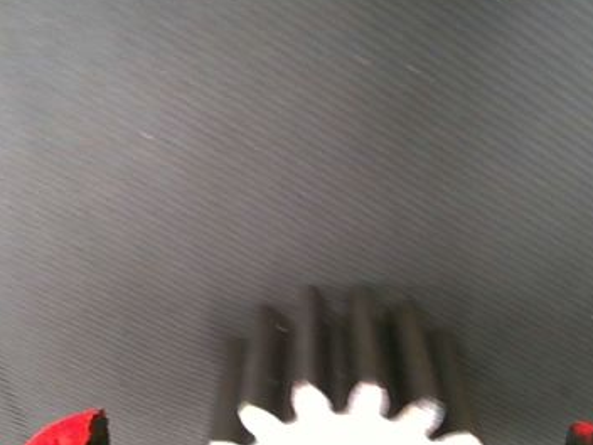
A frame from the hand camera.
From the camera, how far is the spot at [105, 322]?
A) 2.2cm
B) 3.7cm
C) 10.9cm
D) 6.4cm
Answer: C) 10.9cm
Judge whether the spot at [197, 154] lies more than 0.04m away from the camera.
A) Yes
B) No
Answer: A) Yes
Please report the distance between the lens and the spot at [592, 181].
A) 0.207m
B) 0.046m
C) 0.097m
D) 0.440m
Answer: C) 0.097m
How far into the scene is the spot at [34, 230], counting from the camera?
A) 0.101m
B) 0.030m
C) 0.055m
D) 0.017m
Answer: A) 0.101m
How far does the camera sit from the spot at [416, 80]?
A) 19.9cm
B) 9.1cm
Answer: B) 9.1cm
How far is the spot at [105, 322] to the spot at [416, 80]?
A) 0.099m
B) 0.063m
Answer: B) 0.063m
